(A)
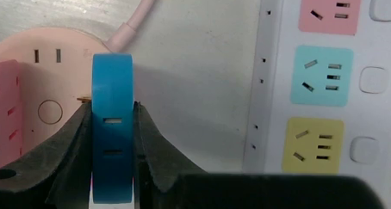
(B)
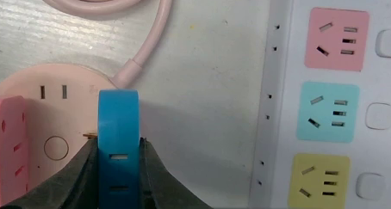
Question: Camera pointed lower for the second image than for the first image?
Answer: no

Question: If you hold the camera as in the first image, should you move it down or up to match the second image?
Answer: up

